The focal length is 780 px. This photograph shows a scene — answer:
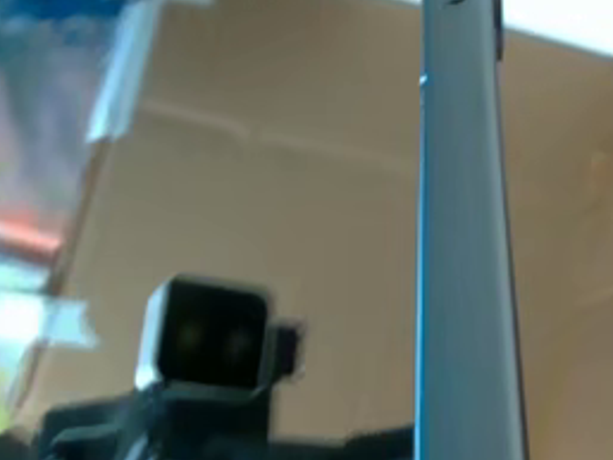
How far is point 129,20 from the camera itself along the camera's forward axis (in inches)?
38.50

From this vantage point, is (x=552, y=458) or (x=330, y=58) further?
(x=330, y=58)

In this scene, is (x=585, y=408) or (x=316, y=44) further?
(x=316, y=44)

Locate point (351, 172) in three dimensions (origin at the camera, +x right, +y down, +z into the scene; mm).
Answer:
(57, -67, 931)

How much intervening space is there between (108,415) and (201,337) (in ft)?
0.281

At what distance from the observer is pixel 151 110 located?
3.152 ft

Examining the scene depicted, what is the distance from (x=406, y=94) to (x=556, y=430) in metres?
0.433

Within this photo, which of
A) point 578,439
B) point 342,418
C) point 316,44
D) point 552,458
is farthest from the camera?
point 316,44

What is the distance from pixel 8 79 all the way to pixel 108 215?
0.197m

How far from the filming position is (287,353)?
0.986 ft

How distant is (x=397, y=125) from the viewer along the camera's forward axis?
936 mm

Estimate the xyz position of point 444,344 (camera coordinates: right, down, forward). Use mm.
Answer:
(15, 12, 80)

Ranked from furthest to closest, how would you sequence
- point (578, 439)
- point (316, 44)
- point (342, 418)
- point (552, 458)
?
1. point (316, 44)
2. point (342, 418)
3. point (552, 458)
4. point (578, 439)

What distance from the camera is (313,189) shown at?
0.931 m

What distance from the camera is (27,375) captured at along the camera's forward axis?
926 mm

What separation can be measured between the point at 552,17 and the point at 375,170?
0.970 feet

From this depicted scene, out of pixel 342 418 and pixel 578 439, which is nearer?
pixel 578 439

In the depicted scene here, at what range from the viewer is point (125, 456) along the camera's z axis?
0.606 ft

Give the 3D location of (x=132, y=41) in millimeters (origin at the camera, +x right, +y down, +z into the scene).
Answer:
(-196, -219, 974)

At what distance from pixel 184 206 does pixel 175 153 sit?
63 millimetres

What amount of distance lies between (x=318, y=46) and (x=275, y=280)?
0.936ft

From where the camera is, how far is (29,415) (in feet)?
3.017

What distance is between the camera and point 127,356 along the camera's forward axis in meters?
0.920
